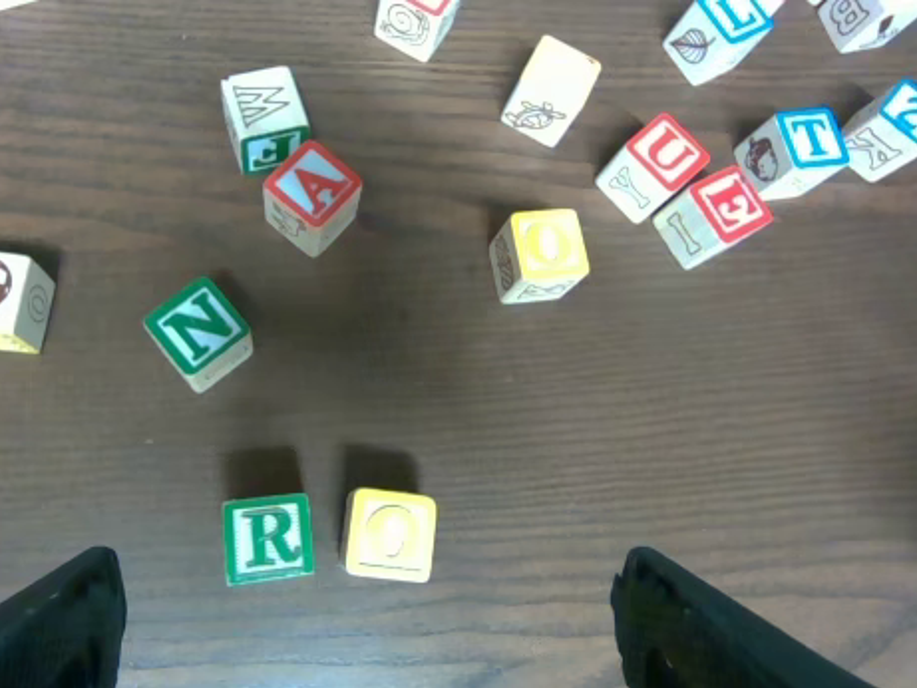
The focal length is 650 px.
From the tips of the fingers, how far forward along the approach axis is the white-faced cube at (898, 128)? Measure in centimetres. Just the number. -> 24.7
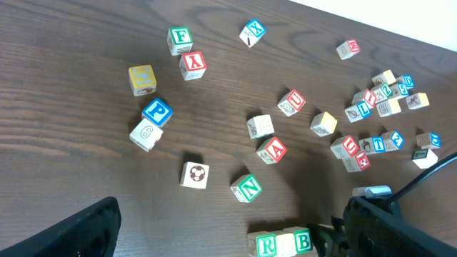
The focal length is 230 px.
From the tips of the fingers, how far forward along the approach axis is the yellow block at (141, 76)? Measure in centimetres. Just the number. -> 24.0
